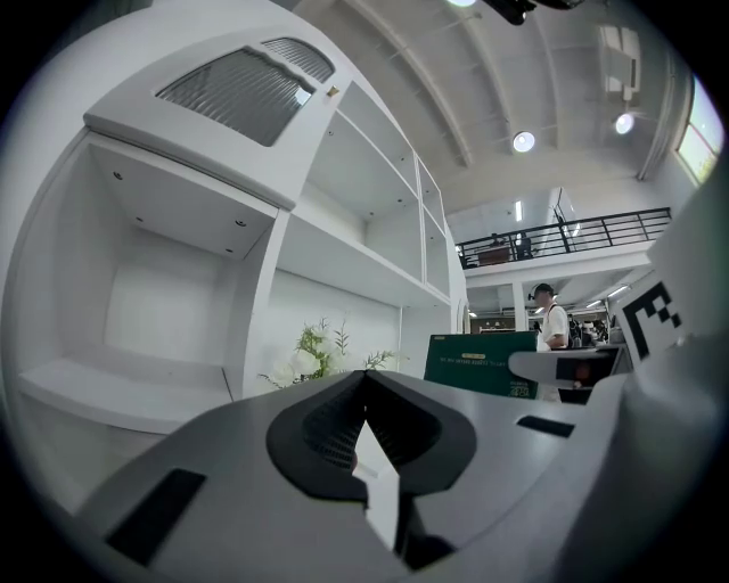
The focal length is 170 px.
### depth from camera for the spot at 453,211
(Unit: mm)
4609 millimeters.

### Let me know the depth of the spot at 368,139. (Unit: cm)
35.9 centimeters.

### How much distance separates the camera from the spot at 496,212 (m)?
4.374 meters.

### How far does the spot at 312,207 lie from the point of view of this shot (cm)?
50.4 centimeters.

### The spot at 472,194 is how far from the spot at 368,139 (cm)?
564.5 centimeters.

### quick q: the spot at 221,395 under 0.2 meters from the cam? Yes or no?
No.

